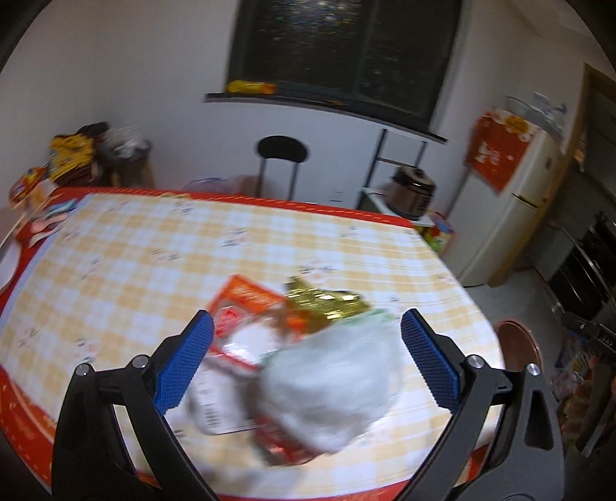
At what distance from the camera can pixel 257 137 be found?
121.2 centimetres

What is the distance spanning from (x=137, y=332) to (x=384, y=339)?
357mm

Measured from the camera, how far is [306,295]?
371 millimetres

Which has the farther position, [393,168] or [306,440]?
[393,168]

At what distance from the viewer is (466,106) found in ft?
3.958

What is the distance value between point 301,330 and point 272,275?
0.479 ft

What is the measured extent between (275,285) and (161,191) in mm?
462

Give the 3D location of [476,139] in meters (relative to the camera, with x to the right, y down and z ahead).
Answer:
(1.269, -0.814, 1.321)

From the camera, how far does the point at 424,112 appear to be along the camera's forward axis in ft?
4.572

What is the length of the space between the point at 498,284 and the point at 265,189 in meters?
2.208

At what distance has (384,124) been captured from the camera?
4.217 ft

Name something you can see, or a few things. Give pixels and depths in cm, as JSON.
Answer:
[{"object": "crumpled white plastic bag", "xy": [331, 389], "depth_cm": 16.8}, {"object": "checked bench", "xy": [154, 262], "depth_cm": 39.6}]

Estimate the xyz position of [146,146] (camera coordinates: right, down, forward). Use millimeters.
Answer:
(-817, -509, 918)

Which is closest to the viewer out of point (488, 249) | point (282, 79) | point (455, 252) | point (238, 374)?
point (238, 374)

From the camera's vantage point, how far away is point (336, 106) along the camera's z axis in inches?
46.47

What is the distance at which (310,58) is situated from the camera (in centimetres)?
104.3

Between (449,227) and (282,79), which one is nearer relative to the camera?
(282,79)

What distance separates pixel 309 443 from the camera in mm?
170
